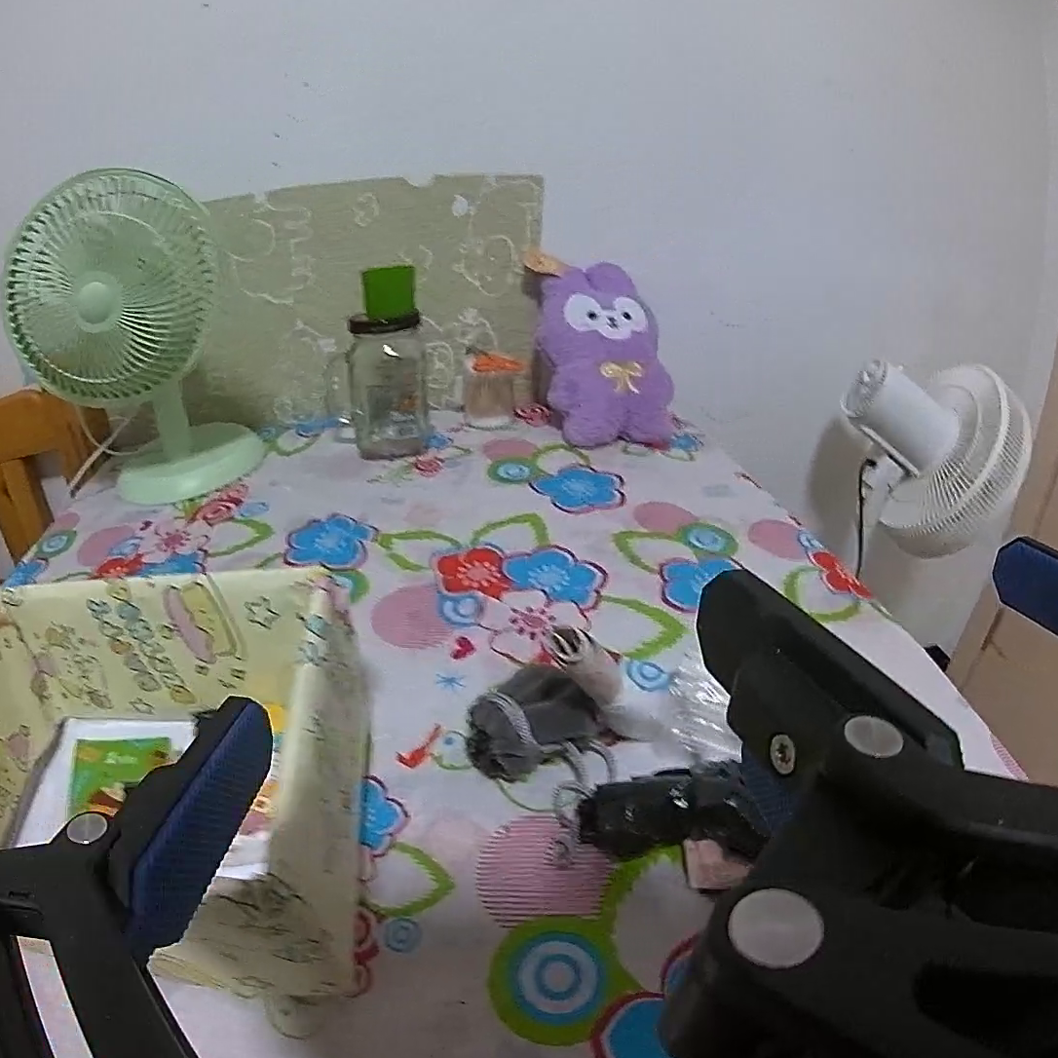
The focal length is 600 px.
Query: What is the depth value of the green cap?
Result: Close to 521 millimetres.
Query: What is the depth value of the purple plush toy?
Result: Close to 598 millimetres.
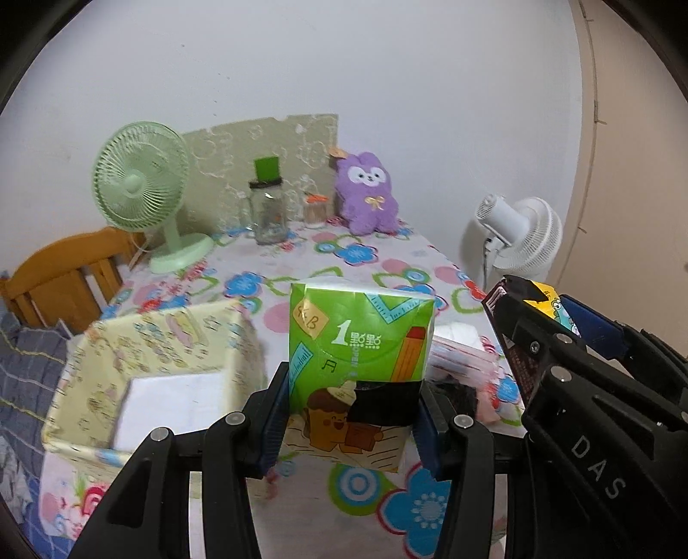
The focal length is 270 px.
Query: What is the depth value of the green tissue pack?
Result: Close to 89 millimetres.
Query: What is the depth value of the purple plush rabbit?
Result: Close to 565 millimetres.
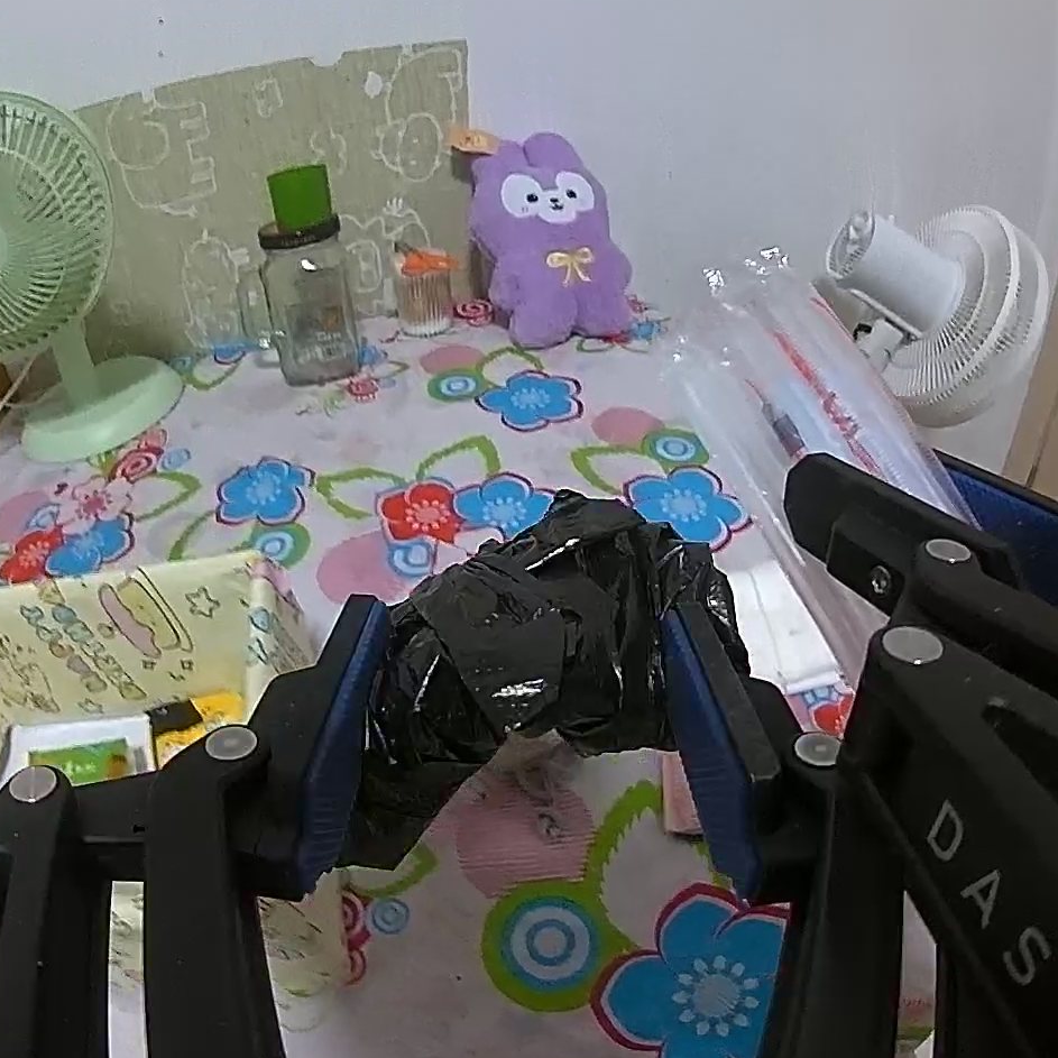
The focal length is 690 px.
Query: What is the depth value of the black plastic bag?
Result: Close to 104 millimetres.
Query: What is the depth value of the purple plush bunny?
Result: Close to 622 millimetres.
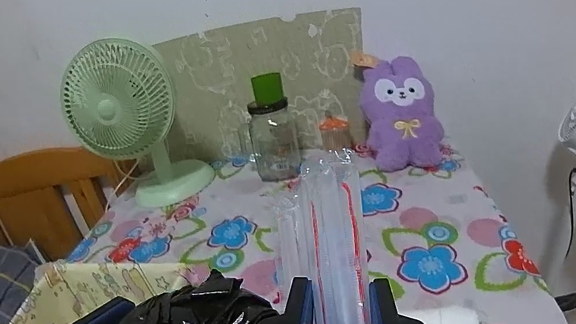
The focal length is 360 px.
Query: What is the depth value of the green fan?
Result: Close to 461 millimetres.
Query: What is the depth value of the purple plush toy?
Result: Close to 600 millimetres.
